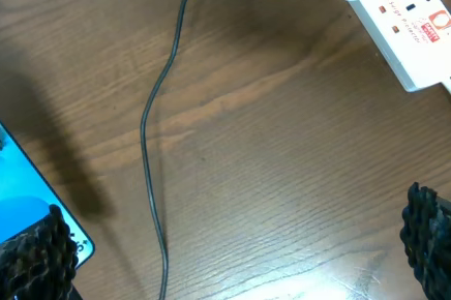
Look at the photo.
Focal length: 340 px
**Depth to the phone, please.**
Estimated at 271 mm.

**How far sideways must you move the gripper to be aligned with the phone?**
Should be 185 mm left.

